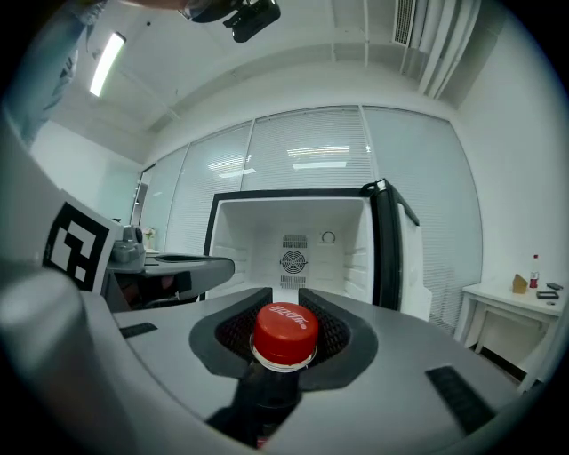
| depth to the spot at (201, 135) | 1514 mm. |
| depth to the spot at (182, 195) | 1373 mm. |
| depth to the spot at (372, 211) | 265 mm. |
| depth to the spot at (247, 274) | 488 mm. |
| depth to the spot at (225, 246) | 361 mm. |
